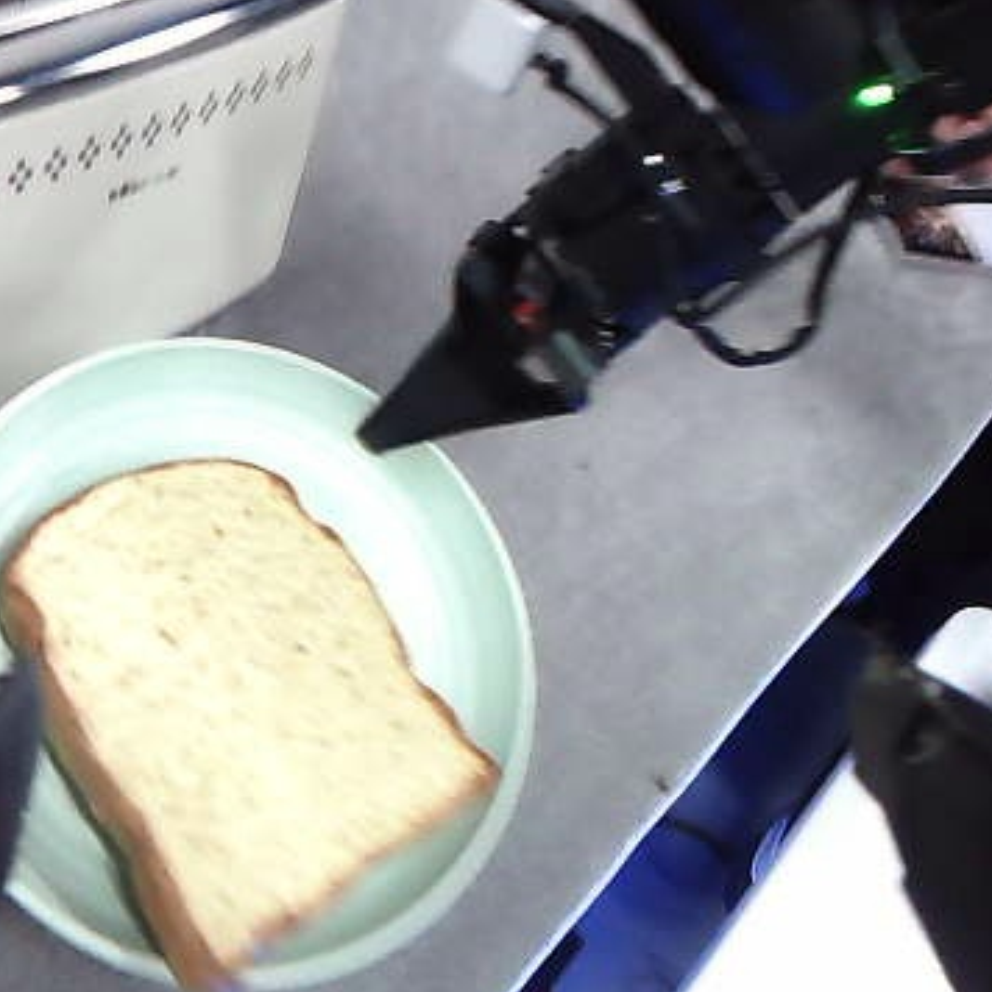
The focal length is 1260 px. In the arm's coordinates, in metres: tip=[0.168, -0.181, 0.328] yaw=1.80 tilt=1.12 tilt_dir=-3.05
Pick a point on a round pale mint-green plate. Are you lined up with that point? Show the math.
Round pale mint-green plate: pixel (143, 405)
Spot straight below the gripper: below the image
Gap right in the image ≈ -0.053 m
Gap up in the image ≈ 0.266 m
Image right, in the arm's axes = (cos(yaw), sin(yaw)) = (cos(1.80), sin(1.80)) = (-0.227, 0.974)
Image up, in the arm's axes = (-sin(yaw), cos(yaw)) = (-0.974, -0.227)
Move = gap right × image right + gap up × image up = -0.053 × (-0.227, 0.974) + 0.266 × (-0.974, -0.227) = (-0.247, -0.112) m
Target = tip + move = (0.168, -0.181) + (-0.247, -0.112) = (-0.079, -0.293) m
Distance to move = √((-0.247)² + (-0.112)²) = 0.271 m
Lined up (within 0.02 m)? 0.271 ≥ 0.02, so no
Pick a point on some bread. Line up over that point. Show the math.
Bread: pixel (249, 734)
Spot straight below the gripper: below the image
Gap right in the image ≈ 0.003 m
Gap up in the image ≈ 0.139 m
Image right, in the arm's axes = (cos(yaw), sin(yaw)) = (cos(1.80), sin(1.80)) = (-0.227, 0.974)
Image up, in the arm's axes = (-sin(yaw), cos(yaw)) = (-0.974, -0.227)
Move = gap right × image right + gap up × image up = 0.003 × (-0.227, 0.974) + 0.139 × (-0.974, -0.227) = (-0.136, -0.029) m
Target = tip + move = (0.168, -0.181) + (-0.136, -0.029) = (0.032, -0.210) m
Distance to move = √((-0.136)² + (-0.029)²) = 0.139 m
Lined up before the move (within 0.02 m)? 0.139 ≥ 0.02, so no
